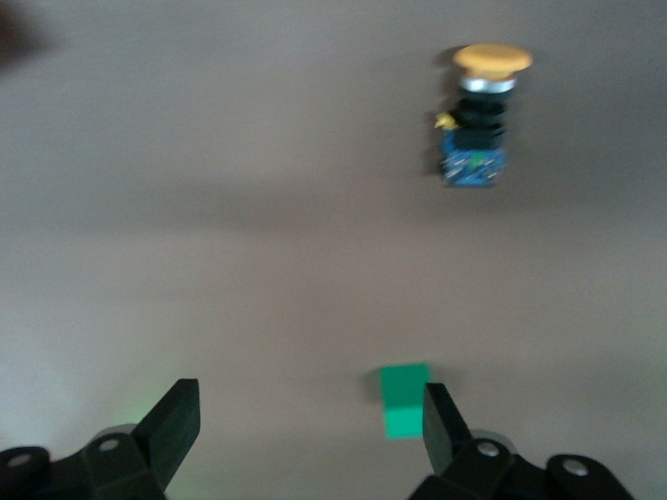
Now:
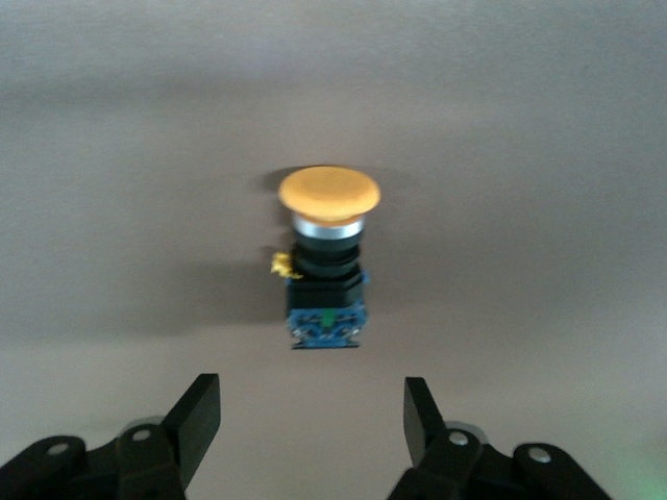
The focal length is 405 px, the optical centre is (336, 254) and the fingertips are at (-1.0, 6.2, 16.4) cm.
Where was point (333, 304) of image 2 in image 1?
[483, 147]
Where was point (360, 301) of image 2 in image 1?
[501, 148]
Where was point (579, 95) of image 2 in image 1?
out of view
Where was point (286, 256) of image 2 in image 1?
[449, 114]
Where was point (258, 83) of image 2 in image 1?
out of view
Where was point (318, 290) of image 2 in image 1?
[473, 135]
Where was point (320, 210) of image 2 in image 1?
[489, 67]
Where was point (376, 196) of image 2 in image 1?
[530, 59]
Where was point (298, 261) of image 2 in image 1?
[461, 114]
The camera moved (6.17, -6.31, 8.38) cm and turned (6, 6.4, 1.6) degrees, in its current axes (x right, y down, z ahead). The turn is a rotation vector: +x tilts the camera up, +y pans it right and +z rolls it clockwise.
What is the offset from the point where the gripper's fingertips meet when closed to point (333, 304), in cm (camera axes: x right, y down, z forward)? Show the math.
Match in image 1: (483, 147)
Lens distortion: small
Without the rotation = (483, 147) rotated by (-6, -6.4, -1.6) degrees = (429, 191)
Disparity in y = 191 - 304 = -113 px
Pixels from centre = 191 - 254 = -63 px
Depth = (focal length * move down - pixels from centre * move ahead) / disparity = (405 * (-6.31) - (-63) * 8.38) / (-113) = (-2555.55 - (-527.94)) / (-113) = -2027.61 / (-113) = 17.9 cm
Right of the camera = (x - centre x) * depth / focal length = (333 - 336) * 17.9 / 405 = -0.1 cm
Down from the camera = (y - centre y) * depth / focal length = (304 - 254) * 17.9 / 405 = 2.2 cm
Offset = (right, down, depth) - fingertips = (-0.1, 2.2, 17.9) - (-1.0, 6.2, 16.4) = (0.9, -4.0, 1.5) cm
Would the fingertips close on that exact spot? no
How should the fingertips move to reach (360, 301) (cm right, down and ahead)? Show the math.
Match in image 1: (501, 148)
Lens distortion: small
Without the rotation = (501, 148) rotated by (-6, -6.4, -1.6) degrees = (445, 192)
Disparity in y = 192 - 301 = -109 px
Pixels from centre = 192 - 254 = -62 px
Depth = (focal length * move down - pixels from centre * move ahead) / disparity = (405 * (-6.31) - (-62) * 8.38) / (-109) = (-2555.55 - (-519.56)) / (-109) = -2035.99 / (-109) = 18.7 cm
Right of the camera = (x - centre x) * depth / focal length = (360 - 336) * 18.7 / 405 = 1.1 cm
Down from the camera = (y - centre y) * depth / focal length = (301 - 254) * 18.7 / 405 = 2.2 cm
Offset = (right, down, depth) - fingertips = (1.1, 2.2, 18.7) - (-1.0, 6.2, 16.4) = (2.1, -4.0, 2.3) cm
Would the fingertips close on that exact spot? no
